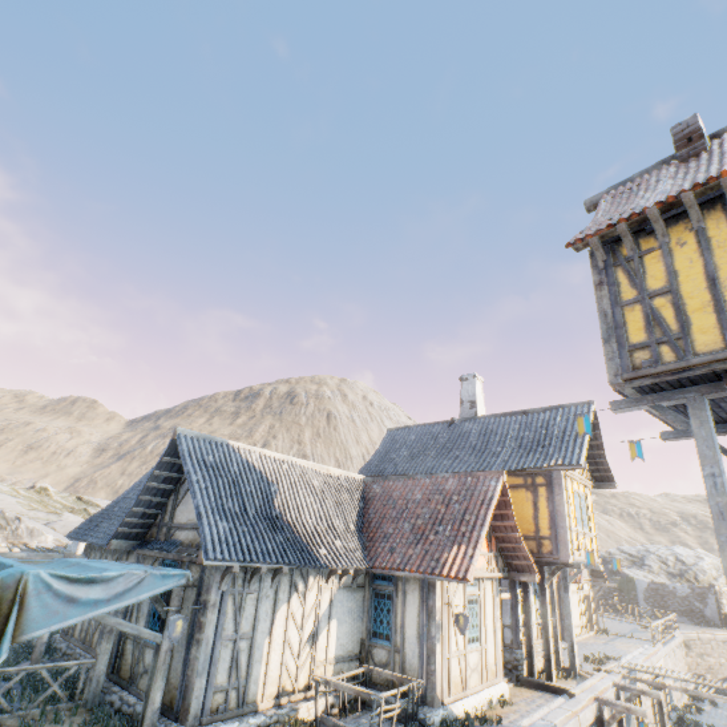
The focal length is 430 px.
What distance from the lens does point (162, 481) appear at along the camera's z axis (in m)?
11.4

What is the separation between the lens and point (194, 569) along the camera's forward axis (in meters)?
9.45

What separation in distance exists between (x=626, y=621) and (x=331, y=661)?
33.1 m

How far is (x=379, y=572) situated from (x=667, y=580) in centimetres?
4519

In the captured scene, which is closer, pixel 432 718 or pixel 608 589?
pixel 432 718

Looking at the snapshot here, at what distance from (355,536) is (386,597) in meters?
1.94

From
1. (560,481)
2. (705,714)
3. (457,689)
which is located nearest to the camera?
(457,689)

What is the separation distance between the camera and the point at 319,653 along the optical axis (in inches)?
417

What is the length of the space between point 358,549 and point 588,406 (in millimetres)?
11034

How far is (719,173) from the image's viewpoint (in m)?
7.16

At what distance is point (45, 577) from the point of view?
7051mm

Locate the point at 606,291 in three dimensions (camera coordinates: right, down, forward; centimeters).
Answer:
(471, -135, 840)

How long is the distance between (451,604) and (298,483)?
216 inches

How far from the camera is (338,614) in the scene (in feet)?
37.2

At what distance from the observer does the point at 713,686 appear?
1482cm

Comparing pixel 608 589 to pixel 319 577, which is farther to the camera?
pixel 608 589

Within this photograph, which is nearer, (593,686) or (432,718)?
(432,718)

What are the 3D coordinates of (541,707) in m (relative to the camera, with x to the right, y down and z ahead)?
(5.00, 9.73, 11.67)

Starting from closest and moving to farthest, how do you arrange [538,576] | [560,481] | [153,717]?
1. [153,717]
2. [538,576]
3. [560,481]

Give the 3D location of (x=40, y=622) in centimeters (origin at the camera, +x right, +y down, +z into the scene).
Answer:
(-542, 437, 686)

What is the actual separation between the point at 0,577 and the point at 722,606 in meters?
47.6

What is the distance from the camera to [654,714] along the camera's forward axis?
18.5 m

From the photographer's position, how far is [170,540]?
10947 mm
